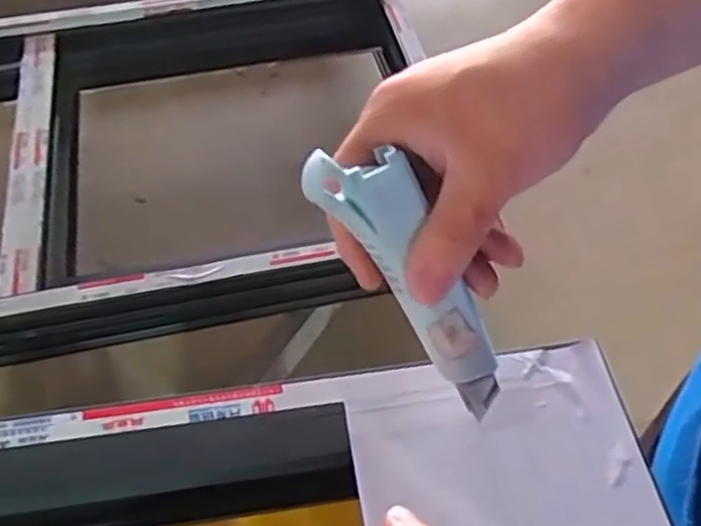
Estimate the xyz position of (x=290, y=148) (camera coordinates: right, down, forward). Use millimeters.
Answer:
(-163, -312, 2036)

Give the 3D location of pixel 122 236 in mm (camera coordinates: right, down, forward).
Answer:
(-550, -64, 1800)

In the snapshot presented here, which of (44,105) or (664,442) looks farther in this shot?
(44,105)

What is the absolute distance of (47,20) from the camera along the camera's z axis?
5.393 ft

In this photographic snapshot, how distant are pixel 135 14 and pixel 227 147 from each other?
1.371ft

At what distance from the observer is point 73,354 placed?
1.437 m

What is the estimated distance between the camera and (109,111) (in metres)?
1.858

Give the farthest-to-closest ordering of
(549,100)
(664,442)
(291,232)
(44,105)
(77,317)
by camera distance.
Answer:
1. (291,232)
2. (44,105)
3. (77,317)
4. (664,442)
5. (549,100)

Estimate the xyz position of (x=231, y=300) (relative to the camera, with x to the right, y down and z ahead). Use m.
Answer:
(-0.210, 0.066, 1.314)

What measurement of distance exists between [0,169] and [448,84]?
2.081m

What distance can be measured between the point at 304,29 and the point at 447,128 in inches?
66.45

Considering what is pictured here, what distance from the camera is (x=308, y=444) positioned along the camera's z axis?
0.393 metres

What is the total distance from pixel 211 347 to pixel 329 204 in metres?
1.244

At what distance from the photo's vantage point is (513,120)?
0.975ft

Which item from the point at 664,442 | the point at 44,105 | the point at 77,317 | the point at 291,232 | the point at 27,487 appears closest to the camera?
the point at 27,487

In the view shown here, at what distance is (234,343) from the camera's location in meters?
1.508

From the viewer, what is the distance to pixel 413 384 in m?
0.407

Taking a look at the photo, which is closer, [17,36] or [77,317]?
[77,317]

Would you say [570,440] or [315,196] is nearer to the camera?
[315,196]

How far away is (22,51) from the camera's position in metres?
1.673

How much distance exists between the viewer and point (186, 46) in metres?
1.818

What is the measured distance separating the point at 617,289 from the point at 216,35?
3.714 ft

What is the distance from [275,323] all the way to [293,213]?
20.95 inches
